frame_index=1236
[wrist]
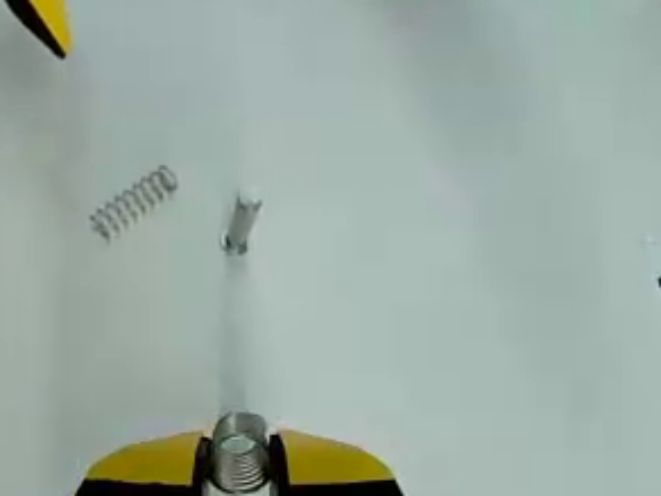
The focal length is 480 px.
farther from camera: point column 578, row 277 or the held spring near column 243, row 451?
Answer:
point column 578, row 277
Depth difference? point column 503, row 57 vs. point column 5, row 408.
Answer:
about 206 millimeters
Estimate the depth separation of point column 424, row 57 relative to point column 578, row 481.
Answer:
about 87 millimeters
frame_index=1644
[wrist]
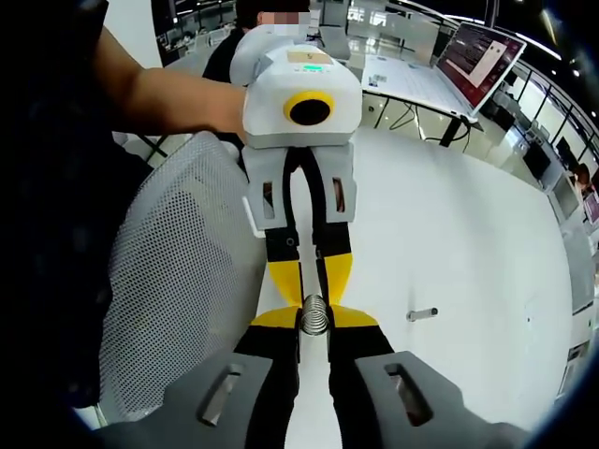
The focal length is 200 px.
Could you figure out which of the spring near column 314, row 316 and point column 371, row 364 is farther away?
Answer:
the spring near column 314, row 316
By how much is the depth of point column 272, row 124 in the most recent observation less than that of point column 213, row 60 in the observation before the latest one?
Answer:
190 millimeters
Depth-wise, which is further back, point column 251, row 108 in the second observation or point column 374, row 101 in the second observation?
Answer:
point column 374, row 101 in the second observation
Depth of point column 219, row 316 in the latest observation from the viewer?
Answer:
about 218 millimeters
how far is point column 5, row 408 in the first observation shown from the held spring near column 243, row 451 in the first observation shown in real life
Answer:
about 159 millimeters
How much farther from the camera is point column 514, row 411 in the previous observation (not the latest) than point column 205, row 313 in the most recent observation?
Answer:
75 millimeters
